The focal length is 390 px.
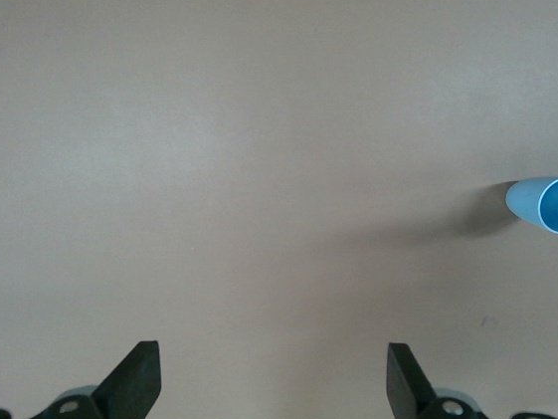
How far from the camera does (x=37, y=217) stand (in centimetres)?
62.0

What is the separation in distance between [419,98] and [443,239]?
223 millimetres

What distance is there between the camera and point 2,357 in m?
0.654

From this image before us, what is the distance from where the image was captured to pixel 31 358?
0.653 meters

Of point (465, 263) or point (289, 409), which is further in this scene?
point (289, 409)

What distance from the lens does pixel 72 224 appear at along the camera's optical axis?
619 millimetres

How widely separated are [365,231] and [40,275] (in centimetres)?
52.7

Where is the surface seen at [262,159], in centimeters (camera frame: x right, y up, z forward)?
(-2.5, 7.6, 59.6)

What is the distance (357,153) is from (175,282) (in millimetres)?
353

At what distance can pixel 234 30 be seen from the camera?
0.572 meters

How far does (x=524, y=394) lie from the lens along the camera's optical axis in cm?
63.3

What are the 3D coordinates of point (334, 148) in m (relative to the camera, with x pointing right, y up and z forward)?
(0.086, 0.093, 0.590)

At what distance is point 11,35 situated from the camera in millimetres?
584

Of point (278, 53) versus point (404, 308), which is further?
point (404, 308)

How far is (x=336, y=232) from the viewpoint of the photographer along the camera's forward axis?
0.607 m

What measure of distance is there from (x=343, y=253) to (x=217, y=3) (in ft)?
1.370

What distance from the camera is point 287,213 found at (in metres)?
0.606

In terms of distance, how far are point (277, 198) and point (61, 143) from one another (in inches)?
13.36

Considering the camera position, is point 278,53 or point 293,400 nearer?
point 278,53

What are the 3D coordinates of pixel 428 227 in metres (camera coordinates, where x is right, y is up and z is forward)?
(0.237, -0.029, 0.601)

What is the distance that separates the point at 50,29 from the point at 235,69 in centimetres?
27.4
